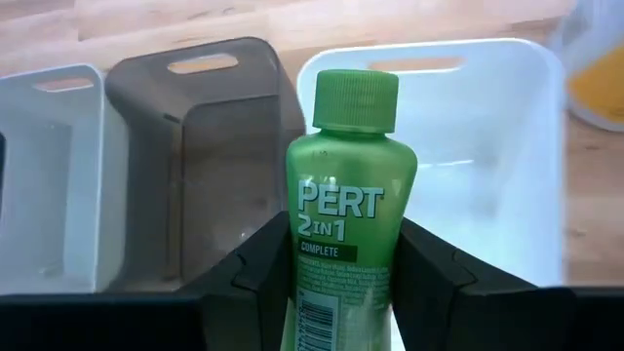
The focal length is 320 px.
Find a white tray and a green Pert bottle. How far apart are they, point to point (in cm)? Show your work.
White tray: pixel (63, 132), depth ≈ 32.9 cm
Green Pert bottle: pixel (349, 166), depth ≈ 8.0 cm
Gap in the image plane ≈ 27.1 cm
Depth gap = 32.9 - 8.0 = 24.9 cm
Total distance = sqrt(gap in the image plane^2 + depth gap^2) = sqrt(27.1^2 + 24.9^2) = 36.8 cm
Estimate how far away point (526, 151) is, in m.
0.191
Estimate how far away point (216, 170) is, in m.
0.289
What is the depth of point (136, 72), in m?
0.236
